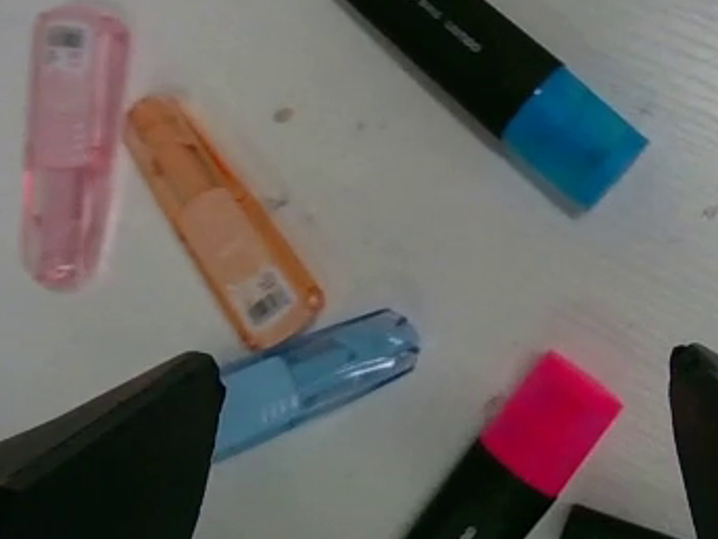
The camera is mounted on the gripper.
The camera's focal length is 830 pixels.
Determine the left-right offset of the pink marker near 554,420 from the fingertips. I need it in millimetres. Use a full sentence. The horizontal offset in the image from the tool tip to the pink marker near 554,420 is 28mm to the right.
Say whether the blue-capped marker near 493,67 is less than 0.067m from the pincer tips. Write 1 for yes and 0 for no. 0
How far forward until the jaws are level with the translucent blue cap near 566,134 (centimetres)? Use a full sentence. Measured along the approach axis, the fingertips are short of the translucent blue cap near 566,134 by 8.8cm.
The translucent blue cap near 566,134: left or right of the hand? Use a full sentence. Compared with the jaws, the translucent blue cap near 566,134 is off to the right.
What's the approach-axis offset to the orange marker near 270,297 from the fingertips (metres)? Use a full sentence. Along the tool axis, the orange marker near 270,297 sits beyond the tool tip by 0.063m.
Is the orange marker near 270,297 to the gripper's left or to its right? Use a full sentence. To center on the orange marker near 270,297, the arm must translate left.
